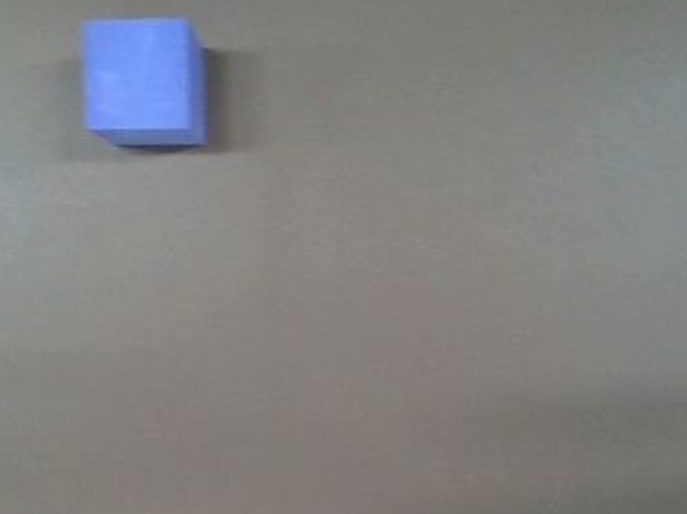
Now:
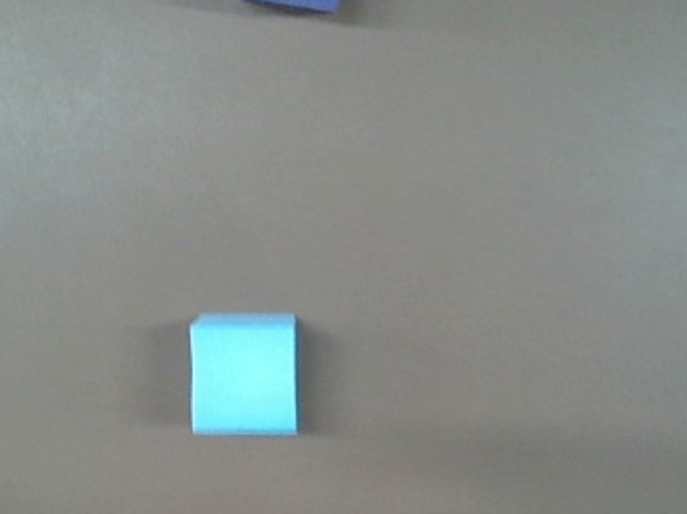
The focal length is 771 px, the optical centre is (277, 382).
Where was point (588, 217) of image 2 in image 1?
[473, 292]
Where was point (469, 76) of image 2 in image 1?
[338, 181]
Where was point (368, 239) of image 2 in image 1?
[269, 343]
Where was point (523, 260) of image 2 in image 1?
[418, 341]
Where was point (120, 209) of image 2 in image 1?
[40, 348]
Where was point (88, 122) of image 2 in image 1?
[0, 275]
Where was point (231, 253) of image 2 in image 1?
[146, 373]
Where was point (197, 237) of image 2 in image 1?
[114, 363]
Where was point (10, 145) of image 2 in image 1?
out of view
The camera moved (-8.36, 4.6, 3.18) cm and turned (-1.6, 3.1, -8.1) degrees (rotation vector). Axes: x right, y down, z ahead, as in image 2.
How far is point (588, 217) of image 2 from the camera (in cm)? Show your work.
In image 1: (473, 292)
Lens distortion: small
Without the rotation = (473, 292) rotated by (1.6, -3.1, 8.1) degrees = (442, 297)
Shift in x = 442 - 588 = -146 px
Pixels from centre = 442 - 277 = 165 px
Depth = (focal length · move right - pixels from centre · move ahead) / shift = (771 · (-8.36) - 165 · 3.18) / (-146) = (-6445.56 - 524.7) / (-146) = -6970.26 / (-146) = 47.7 cm
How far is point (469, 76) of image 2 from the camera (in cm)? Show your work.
In image 1: (338, 181)
Lens distortion: small
Without the rotation = (338, 181) rotated by (1.6, -3.1, 8.1) degrees = (326, 166)
Shift in x = 326 - 469 = -143 px
Pixels from centre = 326 - 277 = 49 px
Depth = (focal length · move right - pixels from centre · move ahead) / shift = (771 · (-8.36) - 49 · 3.18) / (-143) = (-6445.56 - 155.82) / (-143) = -6601.38 / (-143) = 46.2 cm
